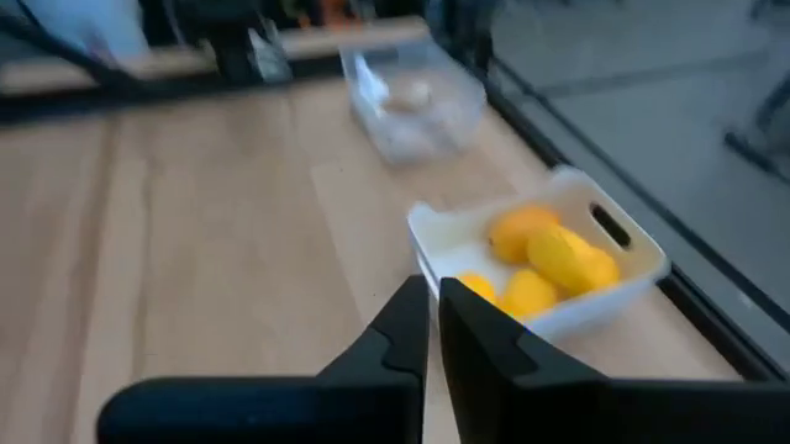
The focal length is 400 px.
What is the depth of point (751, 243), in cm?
158.2
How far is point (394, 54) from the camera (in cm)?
60.8
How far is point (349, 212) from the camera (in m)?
0.47
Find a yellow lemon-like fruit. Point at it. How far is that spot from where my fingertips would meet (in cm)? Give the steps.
Where the fingertips would meet: pixel (435, 291), depth ≈ 10.9 cm
Yellow lemon-like fruit: pixel (484, 284), depth ≈ 35.1 cm
Forward = object depth - fingertip depth = 35.1 - 10.9 = 24.2 cm
Right of the fingertips ≈ 6.7 cm
Down from the fingertips ≈ 3.5 cm
Total distance = √(forward² + right² + down²) = √(24.2² + 6.7² + 3.5²) = 25.4 cm
